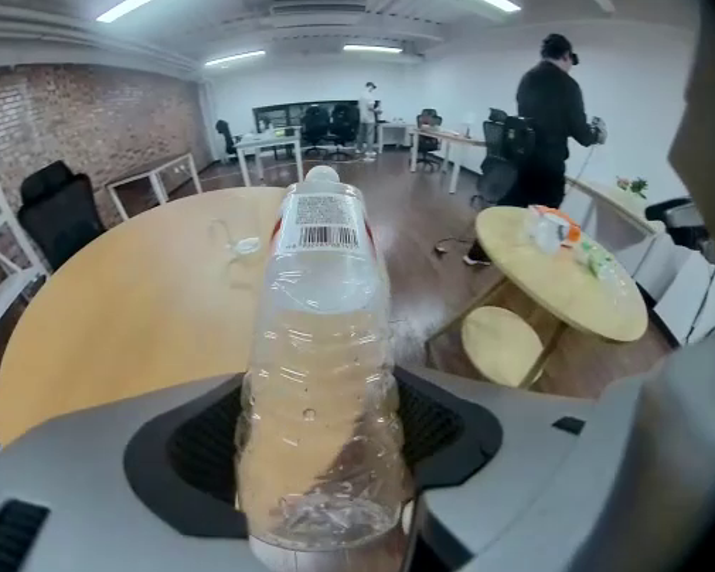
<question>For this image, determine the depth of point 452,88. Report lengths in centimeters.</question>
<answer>310.9 centimeters</answer>
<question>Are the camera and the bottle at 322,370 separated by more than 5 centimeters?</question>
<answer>yes</answer>
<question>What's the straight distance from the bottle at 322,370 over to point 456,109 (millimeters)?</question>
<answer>5072 millimeters</answer>
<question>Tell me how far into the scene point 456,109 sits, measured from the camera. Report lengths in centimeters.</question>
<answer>326.6 centimeters</answer>
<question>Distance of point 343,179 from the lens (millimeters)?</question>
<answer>3058 millimeters</answer>
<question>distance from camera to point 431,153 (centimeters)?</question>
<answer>425.6 centimeters</answer>
